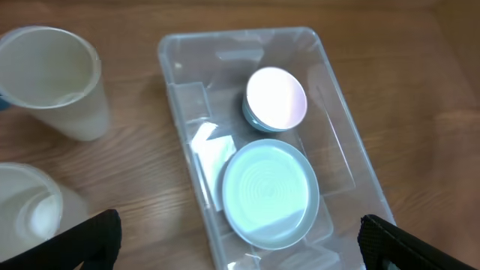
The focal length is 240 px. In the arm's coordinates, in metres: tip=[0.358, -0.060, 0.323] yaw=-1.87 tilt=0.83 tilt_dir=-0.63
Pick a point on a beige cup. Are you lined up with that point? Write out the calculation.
Beige cup: at (50, 67)
Spot straight below the gripper: (170, 215)
Gap right in the picture ≈ -0.165 m
Gap up in the picture ≈ 0.168 m
Picture right, in the arm's axes = (cos(yaw), sin(yaw)) = (cos(-1.87), sin(-1.87)) = (-0.295, -0.956)
Picture up, in the arm's axes = (-sin(yaw), cos(yaw)) = (0.956, -0.295)
Move = gap right × picture right + gap up × picture up = -0.165 × (-0.295, -0.956) + 0.168 × (0.956, -0.295) = (0.209, 0.108) m
Goal = tip + move = (0.358, -0.060) + (0.209, 0.108) = (0.567, 0.048) m
Length of the move = √(0.209² + 0.108²) = 0.235 m
Lined up (within 0.02 m)? 0.235 ≥ 0.02, so no
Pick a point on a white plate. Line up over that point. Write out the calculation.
White plate: at (271, 194)
Spot straight below the gripper: (170, 215)
Gap right in the picture ≈ 0.172 m
Gap up in the picture ≈ 0.037 m
Picture right, in the arm's axes = (cos(yaw), sin(yaw)) = (cos(-1.87), sin(-1.87)) = (-0.295, -0.956)
Picture up, in the arm's axes = (-sin(yaw), cos(yaw)) = (0.956, -0.295)
Move = gap right × picture right + gap up × picture up = 0.172 × (-0.295, -0.956) + 0.037 × (0.956, -0.295) = (-0.015, -0.175) m
Goal = tip + move = (0.358, -0.060) + (-0.015, -0.175) = (0.343, -0.235) m
Length of the move = √((-0.015)² + (-0.175)²) = 0.176 m
Lined up before the move (within 0.02 m)? 0.176 ≥ 0.02, so no
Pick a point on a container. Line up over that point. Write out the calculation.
Container: at (211, 61)
Spot straight below the gripper: (170, 215)
Gap right in the picture ≈ 0.034 m
Gap up in the picture ≈ 0.242 m
Picture right, in the arm's axes = (cos(yaw), sin(yaw)) = (cos(-1.87), sin(-1.87)) = (-0.295, -0.956)
Picture up, in the arm's axes = (-sin(yaw), cos(yaw)) = (0.956, -0.295)
Move = gap right × picture right + gap up × picture up = 0.034 × (-0.295, -0.956) + 0.242 × (0.956, -0.295) = (0.221, -0.104) m
Goal = tip + move = (0.358, -0.060) + (0.221, -0.104) = (0.579, -0.164) m
Length of the move = √(0.221² + (-0.104)²) = 0.244 m
Lined up before the move (within 0.02 m)? 0.244 ≥ 0.02, so no
